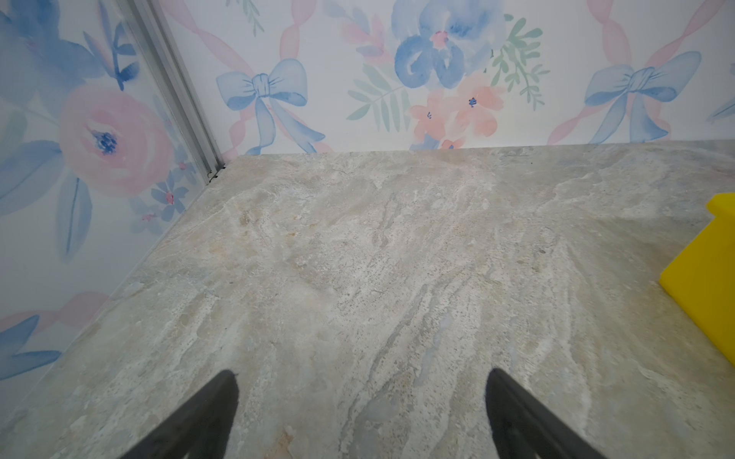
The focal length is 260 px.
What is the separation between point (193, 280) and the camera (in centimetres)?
25.2

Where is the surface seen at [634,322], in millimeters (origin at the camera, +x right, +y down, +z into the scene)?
(206, 62, 195)

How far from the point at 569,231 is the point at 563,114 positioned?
24.5 cm

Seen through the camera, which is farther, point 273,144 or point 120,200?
point 273,144

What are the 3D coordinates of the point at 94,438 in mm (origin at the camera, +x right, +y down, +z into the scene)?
(-170, 121, 163)

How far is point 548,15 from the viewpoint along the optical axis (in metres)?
0.338

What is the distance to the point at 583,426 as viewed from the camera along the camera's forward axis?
15.1cm

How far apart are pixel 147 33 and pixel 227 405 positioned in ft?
1.508

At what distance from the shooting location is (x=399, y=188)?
13.55 inches

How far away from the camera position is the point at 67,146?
0.865 feet

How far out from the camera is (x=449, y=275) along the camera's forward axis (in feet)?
0.777

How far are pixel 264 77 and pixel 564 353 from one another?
47.1 cm

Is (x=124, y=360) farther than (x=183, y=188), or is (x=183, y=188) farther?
(x=183, y=188)

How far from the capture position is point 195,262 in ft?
0.882

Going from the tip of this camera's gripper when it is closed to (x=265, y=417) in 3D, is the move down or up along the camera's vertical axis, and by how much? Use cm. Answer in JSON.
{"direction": "down", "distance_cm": 5.9}

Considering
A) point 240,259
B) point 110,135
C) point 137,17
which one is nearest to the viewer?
point 240,259

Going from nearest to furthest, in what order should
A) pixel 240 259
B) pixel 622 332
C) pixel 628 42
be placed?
pixel 622 332 < pixel 240 259 < pixel 628 42

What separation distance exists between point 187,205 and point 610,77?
0.674 metres

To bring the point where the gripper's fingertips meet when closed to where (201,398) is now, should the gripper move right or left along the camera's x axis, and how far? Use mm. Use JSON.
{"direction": "left", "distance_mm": 47}

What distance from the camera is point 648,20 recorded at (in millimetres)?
335

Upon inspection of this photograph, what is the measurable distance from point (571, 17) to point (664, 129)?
0.248 m

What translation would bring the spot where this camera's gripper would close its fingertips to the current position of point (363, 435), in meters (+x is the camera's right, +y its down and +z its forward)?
(0.001, 0.062, 0.061)

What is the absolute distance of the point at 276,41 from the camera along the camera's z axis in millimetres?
366

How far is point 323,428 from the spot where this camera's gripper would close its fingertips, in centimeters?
9.2

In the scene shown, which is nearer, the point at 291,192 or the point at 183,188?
the point at 291,192

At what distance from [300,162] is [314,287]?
0.777 ft

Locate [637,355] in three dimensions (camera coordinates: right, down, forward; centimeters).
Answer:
(19.0, 7.8, 17.7)
